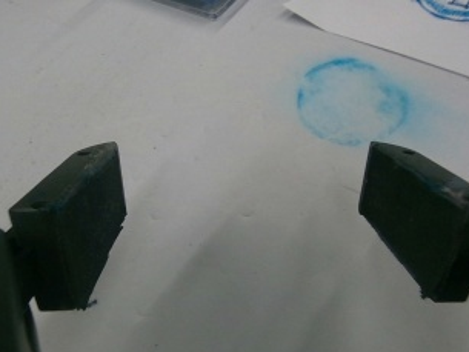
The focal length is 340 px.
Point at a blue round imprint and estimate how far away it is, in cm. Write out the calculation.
Pixel: (354, 105)
Edge pixels: (302, 85), (403, 122)
Apparent size = √((403 − 302)² + (122 − 85)²) = 108 px
Real size ≈ 4.6 cm
Distance = focal length × real size / apparent size = 340 × 4.6 / 108 = 14.5 cm
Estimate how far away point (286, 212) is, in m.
0.12
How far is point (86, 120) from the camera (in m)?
0.16
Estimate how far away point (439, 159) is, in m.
0.12
